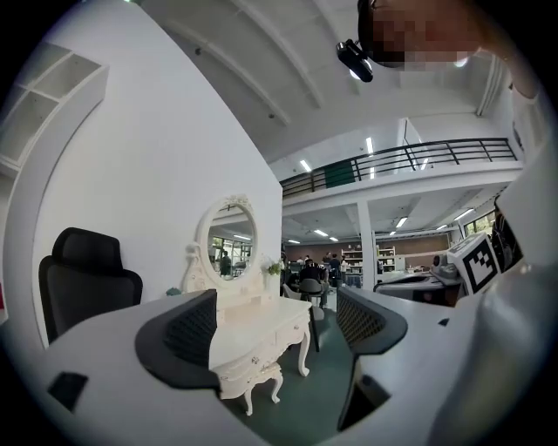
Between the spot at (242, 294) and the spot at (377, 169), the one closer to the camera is the spot at (242, 294).
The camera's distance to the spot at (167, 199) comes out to 0.62 m.
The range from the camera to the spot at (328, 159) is 4.78 m.
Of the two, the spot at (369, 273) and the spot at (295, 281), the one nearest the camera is the spot at (369, 273).
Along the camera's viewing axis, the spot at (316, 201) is 3.45 m out.
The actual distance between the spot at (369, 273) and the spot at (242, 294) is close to 2.55 m.
